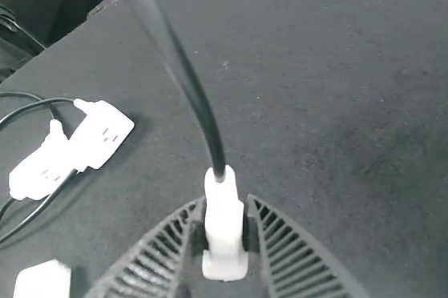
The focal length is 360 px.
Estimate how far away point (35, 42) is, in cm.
81.4
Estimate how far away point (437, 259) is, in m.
0.196
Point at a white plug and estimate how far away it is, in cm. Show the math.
Location: (223, 242)
Edge pixels: (204, 223), (242, 223)
Apparent size = 242 - 204 = 38 px
Real size ≈ 1.2 cm
Distance from the camera = focal length × real size / apparent size = 360 × 1.2 / 38 = 11.4 cm
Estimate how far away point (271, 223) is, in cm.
11.5
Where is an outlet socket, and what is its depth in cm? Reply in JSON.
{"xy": [102, 133], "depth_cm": 28.1}
